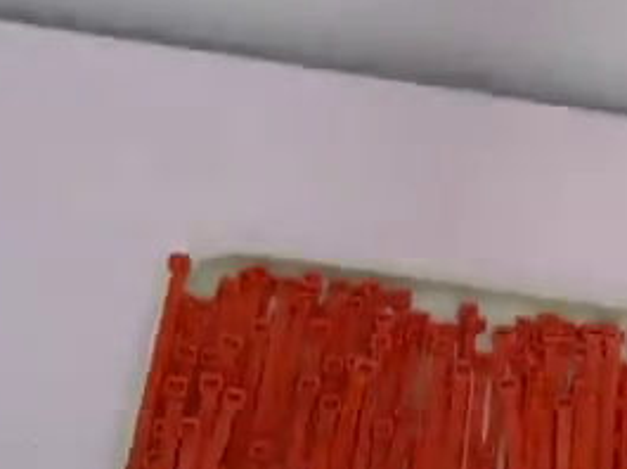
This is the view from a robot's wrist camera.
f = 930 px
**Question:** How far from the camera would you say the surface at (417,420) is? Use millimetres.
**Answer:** 397 millimetres.

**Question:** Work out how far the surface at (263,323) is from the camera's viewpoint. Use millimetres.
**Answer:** 417 millimetres.

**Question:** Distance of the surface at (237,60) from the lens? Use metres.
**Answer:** 0.503 metres.

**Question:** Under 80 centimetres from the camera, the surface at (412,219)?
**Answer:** Yes.

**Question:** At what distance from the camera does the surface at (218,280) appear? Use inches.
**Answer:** 17.0 inches.

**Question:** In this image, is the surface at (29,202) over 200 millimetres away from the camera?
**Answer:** Yes.

